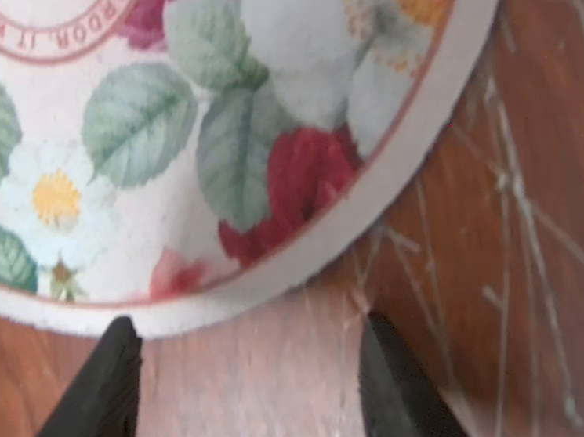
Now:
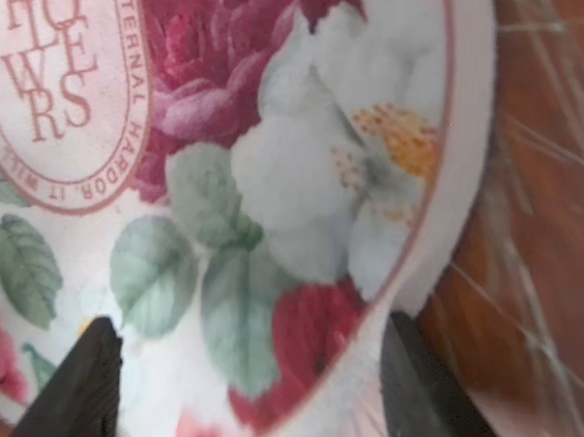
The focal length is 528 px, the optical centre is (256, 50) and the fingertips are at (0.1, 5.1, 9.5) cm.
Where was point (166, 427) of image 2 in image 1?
[140, 276]
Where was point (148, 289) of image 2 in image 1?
[132, 136]
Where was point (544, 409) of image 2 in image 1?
[507, 247]
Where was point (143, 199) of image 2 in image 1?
[132, 46]
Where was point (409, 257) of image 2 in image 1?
[409, 109]
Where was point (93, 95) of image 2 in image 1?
out of view
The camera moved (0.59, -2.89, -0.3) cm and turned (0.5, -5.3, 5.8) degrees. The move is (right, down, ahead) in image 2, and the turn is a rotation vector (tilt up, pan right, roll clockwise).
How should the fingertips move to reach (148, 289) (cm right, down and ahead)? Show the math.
Same point in image 1: (132, 136)
Lens distortion: small
Without the rotation = (132, 136) rotated by (-0.5, 5.3, -5.8) degrees = (192, 149)
Disparity in y = 149 − 289 = -140 px
Pixels from centre = 149 − 50 = 99 px
Depth = (focal length × move down − pixels from centre × move ahead) / disparity = (528 × (-2.89) − 99 × (-0.3)) / (-140) = (-1525.92 − (-29.7)) / (-140) = -1496.22 / (-140) = 10.7 cm
Right of the camera ≈ -2.2 cm
Down from the camera ≈ 4.5 cm
From the fingertips = (right, down, depth) − fingertips = (-2.2, 4.5, 10.7) − (0.1, 5.1, 9.5) = (-2.3, -0.6, 1.2) cm
Between the fingers? maybe
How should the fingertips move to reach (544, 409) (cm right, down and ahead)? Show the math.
Same point in image 1: (507, 247)
Lens distortion: small
Without the rotation = (507, 247) rotated by (-0.5, 5.3, -5.8) degrees = (591, 232)
Disparity in y = 232 − 409 = -177 px
Pixels from centre = 232 − 50 = 182 px
Depth = (focal length × move down − pixels from centre × move ahead) / disparity = (528 × (-2.89) − 182 × (-0.3)) / (-177) = (-1525.92 − (-54.6)) / (-177) = -1471.32 / (-177) = 8.3 cm
Right of the camera ≈ 4.6 cm
Down from the camera ≈ 5.3 cm
From the fingertips = (right, down, depth) − fingertips = (4.6, 5.3, 8.3) − (0.1, 5.1, 9.5) = (4.5, 0.2, -1.2) cm
Between the fingers? maybe
